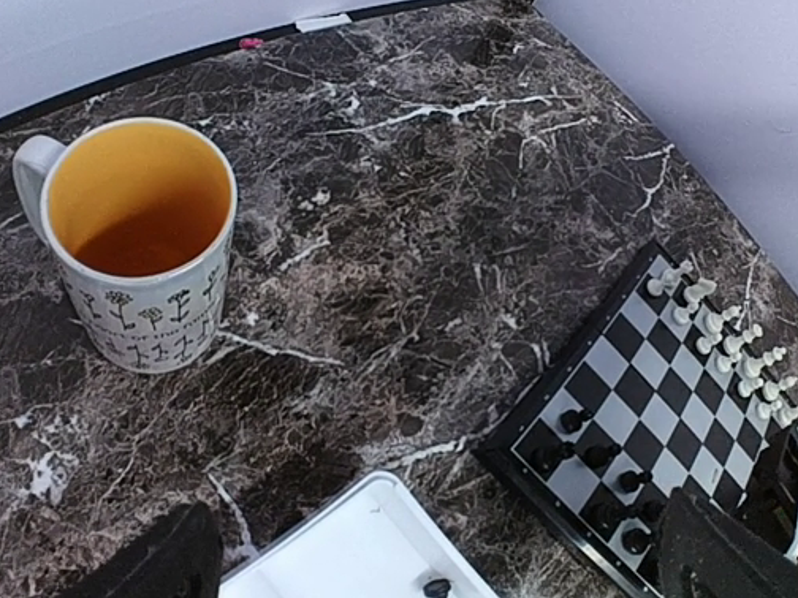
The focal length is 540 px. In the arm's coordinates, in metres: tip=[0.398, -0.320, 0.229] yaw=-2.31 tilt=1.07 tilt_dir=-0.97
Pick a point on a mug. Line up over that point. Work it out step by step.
Mug: at (133, 203)
Spot straight below the gripper: (290, 560)
Offset right in the picture: about -0.114 m
Offset up in the picture: about 0.160 m
Picture right, in the arm's axes = (cos(yaw), sin(yaw)) = (cos(-2.31), sin(-2.31)) = (-0.674, -0.739)
Picture up, in the arm's axes = (-sin(yaw), cos(yaw)) = (0.739, -0.674)
Move = offset right * picture right + offset up * picture up = -0.114 * (-0.674, -0.739) + 0.160 * (0.739, -0.674) = (0.195, -0.024) m
Goal = tip + move = (0.398, -0.320) + (0.195, -0.024) = (0.593, -0.344) m
Length of the move = sqrt(0.195^2 + (-0.024)^2) = 0.196 m
Already lined up (within 0.02 m)? 0.196 >= 0.02, so no
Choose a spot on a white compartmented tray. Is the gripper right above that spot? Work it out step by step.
White compartmented tray: at (355, 563)
Spot straight below the gripper: (290, 560)
Offset right in the picture: about 0.036 m
Offset up in the picture: about 0.000 m
Picture right, in the arm's axes = (cos(yaw), sin(yaw)) = (cos(-2.31), sin(-2.31)) = (-0.674, -0.739)
Picture up, in the arm's axes = (-sin(yaw), cos(yaw)) = (0.739, -0.674)
Move = offset right * picture right + offset up * picture up = 0.036 * (-0.674, -0.739) + 0.000 * (0.739, -0.674) = (-0.024, -0.027) m
Goal = tip + move = (0.398, -0.320) + (-0.024, -0.027) = (0.374, -0.347) m
Length of the move = sqrt((-0.024)^2 + (-0.027)^2) = 0.036 m
Lined up (within 0.02 m)? 0.036 >= 0.02, so no
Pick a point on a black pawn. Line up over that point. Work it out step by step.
Black pawn: at (629, 480)
Spot straight below the gripper: (290, 560)
Offset right in the picture: about 0.220 m
Offset up in the picture: about 0.051 m
Picture right, in the arm's axes = (cos(yaw), sin(yaw)) = (cos(-2.31), sin(-2.31)) = (-0.674, -0.739)
Picture up, in the arm's axes = (-sin(yaw), cos(yaw)) = (0.739, -0.674)
Move = offset right * picture right + offset up * picture up = 0.220 * (-0.674, -0.739) + 0.051 * (0.739, -0.674) = (-0.111, -0.197) m
Goal = tip + move = (0.398, -0.320) + (-0.111, -0.197) = (0.287, -0.517) m
Length of the move = sqrt((-0.111)^2 + (-0.197)^2) = 0.226 m
Already lined up (within 0.02 m)? 0.226 >= 0.02, so no
